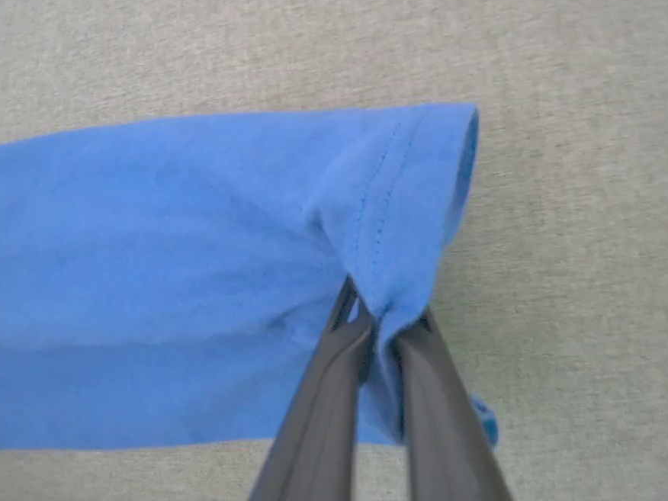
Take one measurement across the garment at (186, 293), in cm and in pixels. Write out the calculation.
True size ~ 13.8 cm
Edges: (178, 117), (194, 442)
Apparent size = sqrt((194 - 178)**2 + (442 - 117)**2) = 325 px
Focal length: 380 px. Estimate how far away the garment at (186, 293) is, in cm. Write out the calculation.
Depth = focal length * true size / apparent size = 380 * 13.8 / 325 = 16.1 cm
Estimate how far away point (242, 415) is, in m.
0.154
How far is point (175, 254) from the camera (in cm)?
15.3
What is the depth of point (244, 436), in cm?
15.4
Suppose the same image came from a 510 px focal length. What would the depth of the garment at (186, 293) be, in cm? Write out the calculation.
Depth = focal length * true size / apparent size = 510 * 13.8 / 325 = 21.7 cm
